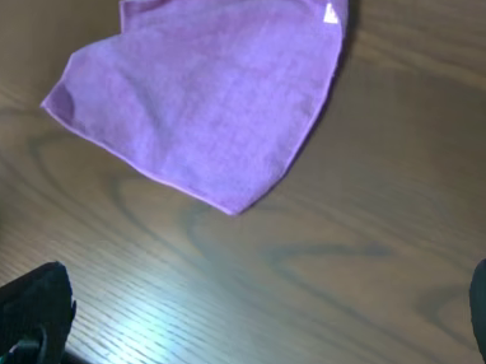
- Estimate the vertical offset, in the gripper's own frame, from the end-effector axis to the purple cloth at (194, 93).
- 70 mm down.
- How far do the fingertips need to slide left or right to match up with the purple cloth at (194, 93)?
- 81 mm to the left.
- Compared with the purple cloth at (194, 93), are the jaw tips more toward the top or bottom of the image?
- Bottom.
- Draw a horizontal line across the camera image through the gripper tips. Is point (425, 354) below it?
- Yes.
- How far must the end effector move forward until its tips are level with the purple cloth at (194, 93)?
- 366 mm.
